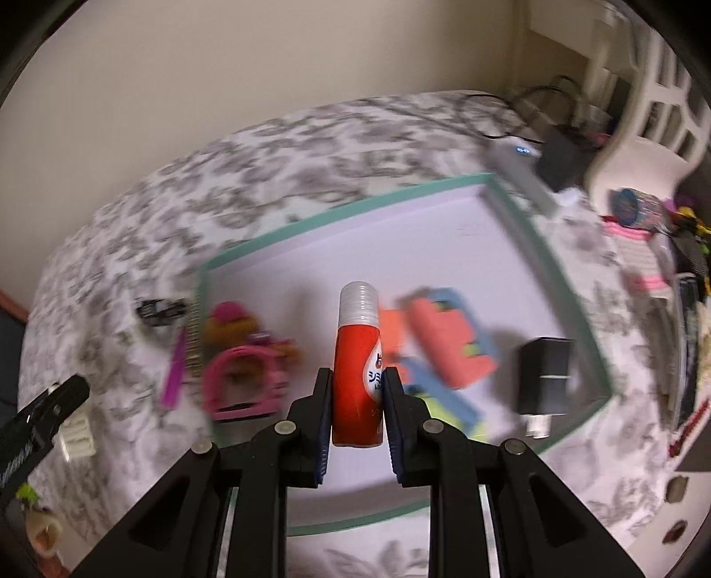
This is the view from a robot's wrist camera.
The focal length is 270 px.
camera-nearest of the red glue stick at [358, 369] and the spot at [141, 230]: The red glue stick at [358, 369].
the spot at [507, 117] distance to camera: 31.0 cm.
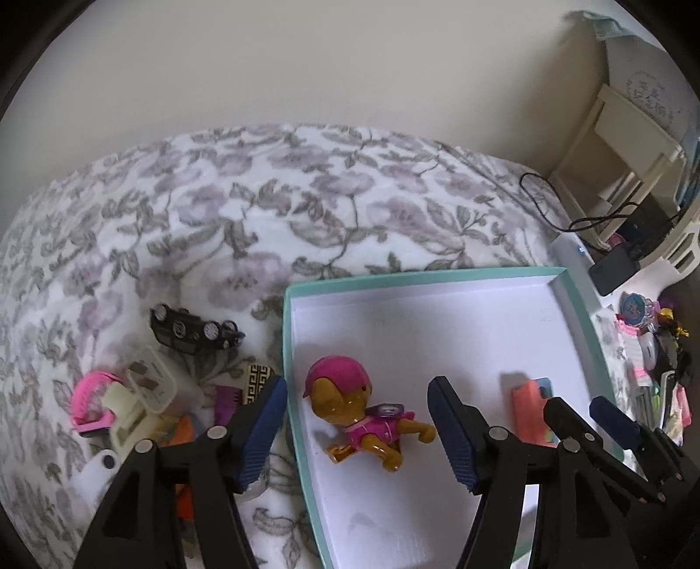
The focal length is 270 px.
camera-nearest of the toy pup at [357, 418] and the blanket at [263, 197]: The toy pup.
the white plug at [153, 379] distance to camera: 12.1 cm.
